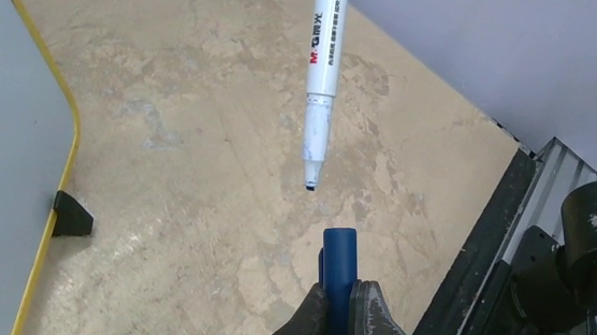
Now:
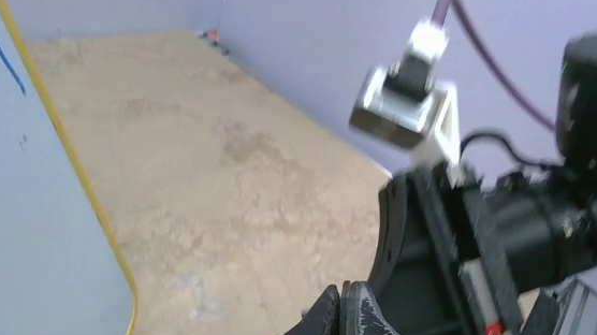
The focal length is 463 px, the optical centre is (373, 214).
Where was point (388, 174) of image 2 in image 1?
[364, 16]
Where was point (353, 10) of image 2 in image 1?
out of view
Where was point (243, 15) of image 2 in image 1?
out of view
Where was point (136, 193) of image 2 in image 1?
[69, 8]
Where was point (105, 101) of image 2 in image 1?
out of view
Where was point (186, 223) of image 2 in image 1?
[133, 47]
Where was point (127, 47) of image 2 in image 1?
out of view
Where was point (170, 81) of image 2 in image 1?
out of view
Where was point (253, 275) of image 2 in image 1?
[215, 108]
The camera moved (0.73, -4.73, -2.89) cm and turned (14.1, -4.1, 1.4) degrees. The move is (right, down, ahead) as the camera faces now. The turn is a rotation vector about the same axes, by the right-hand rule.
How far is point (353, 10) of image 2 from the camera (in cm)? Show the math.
Same point in image 1: out of view, so can't triangulate
Depth by eye ≈ 67.5 cm
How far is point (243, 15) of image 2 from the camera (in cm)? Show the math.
Same point in image 1: out of view, so can't triangulate
Depth by eye ≈ 79.3 cm
